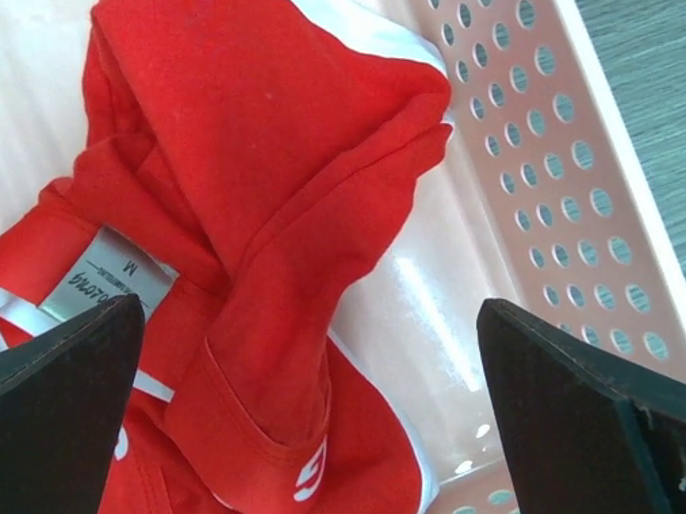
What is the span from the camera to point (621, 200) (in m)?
0.164

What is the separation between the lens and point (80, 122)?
21.7 cm

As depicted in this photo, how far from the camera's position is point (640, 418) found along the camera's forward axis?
0.257 feet

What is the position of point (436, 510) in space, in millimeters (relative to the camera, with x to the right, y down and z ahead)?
(34, 93, 218)

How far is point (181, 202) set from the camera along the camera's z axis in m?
0.184

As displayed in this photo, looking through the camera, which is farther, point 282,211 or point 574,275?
point 574,275

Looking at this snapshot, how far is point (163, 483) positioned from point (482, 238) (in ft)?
0.499

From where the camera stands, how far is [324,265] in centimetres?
17.3

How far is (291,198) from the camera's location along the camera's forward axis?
17.3 cm

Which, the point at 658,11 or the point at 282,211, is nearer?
the point at 282,211

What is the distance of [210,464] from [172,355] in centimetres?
4.1

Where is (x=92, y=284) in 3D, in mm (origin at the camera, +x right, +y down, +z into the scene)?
(-78, 9, 179)

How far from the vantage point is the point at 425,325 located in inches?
9.22

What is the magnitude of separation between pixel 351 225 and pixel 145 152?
0.072 metres

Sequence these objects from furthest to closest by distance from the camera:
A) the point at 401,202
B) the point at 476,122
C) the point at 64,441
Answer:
the point at 476,122 → the point at 401,202 → the point at 64,441

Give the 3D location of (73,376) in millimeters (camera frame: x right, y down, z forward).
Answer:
(-50, 22, 108)

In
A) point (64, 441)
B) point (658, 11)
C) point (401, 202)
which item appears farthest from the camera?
point (658, 11)

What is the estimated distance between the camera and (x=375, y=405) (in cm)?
20.0

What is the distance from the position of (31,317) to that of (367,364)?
0.121 metres

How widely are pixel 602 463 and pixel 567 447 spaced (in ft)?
0.039

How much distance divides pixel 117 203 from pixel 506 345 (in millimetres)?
122

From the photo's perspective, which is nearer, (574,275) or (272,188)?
(272,188)

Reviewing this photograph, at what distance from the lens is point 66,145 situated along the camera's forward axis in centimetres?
21.6
